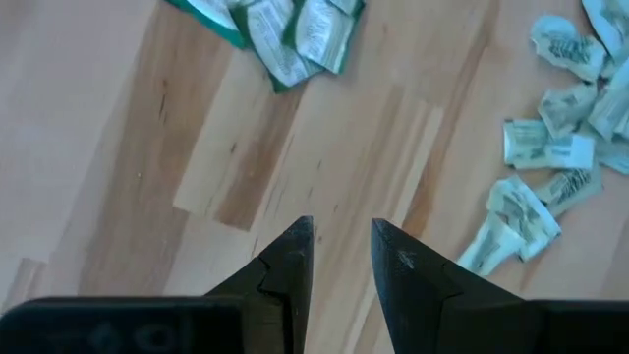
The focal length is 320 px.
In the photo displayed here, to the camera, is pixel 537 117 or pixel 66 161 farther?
pixel 537 117

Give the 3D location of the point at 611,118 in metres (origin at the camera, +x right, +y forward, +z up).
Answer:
(0.202, 0.215, 0.042)

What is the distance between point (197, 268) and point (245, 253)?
0.088 feet

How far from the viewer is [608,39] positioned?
218 millimetres

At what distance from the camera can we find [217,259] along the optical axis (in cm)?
17.6

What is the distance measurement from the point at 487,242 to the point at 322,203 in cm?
11.5

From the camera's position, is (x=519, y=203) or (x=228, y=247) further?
(x=519, y=203)

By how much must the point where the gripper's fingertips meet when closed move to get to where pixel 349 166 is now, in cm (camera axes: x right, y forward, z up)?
(0.9, 8.0, 2.7)

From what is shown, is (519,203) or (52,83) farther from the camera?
(519,203)

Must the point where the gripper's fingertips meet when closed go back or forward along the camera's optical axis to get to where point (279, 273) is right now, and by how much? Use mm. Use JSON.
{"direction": "back", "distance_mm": 42}

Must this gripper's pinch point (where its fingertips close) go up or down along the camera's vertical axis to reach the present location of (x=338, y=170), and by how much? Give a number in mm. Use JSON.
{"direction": "up", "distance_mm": 25}

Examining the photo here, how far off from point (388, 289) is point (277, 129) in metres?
0.116

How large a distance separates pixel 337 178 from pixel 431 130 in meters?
0.069

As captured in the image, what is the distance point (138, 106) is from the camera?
162 mm

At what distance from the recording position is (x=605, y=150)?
0.224 meters

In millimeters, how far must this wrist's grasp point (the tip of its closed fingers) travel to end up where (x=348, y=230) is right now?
83

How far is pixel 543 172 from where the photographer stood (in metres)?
0.219

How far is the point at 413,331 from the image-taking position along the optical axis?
2.88 inches

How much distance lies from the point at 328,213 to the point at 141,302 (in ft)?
0.510

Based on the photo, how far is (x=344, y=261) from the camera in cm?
19.2

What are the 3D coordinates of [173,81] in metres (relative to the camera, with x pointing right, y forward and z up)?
(-0.075, 0.165, 0.052)

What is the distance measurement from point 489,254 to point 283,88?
0.168m

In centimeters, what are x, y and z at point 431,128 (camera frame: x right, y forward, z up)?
(7.3, 20.0, 3.2)

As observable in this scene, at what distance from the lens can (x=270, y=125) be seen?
17.8 cm

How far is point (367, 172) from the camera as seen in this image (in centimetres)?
19.2
